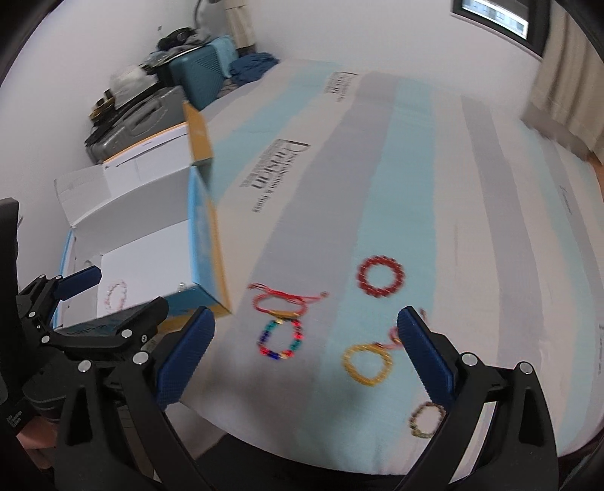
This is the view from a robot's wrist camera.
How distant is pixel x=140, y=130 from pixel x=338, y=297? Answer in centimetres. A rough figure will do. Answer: 87
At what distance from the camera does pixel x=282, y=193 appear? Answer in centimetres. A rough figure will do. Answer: 46
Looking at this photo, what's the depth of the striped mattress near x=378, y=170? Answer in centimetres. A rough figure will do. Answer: 50
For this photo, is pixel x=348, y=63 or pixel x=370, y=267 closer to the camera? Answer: pixel x=370, y=267
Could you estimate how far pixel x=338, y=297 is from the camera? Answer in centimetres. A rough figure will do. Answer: 34
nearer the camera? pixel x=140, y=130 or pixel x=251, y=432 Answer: pixel x=251, y=432
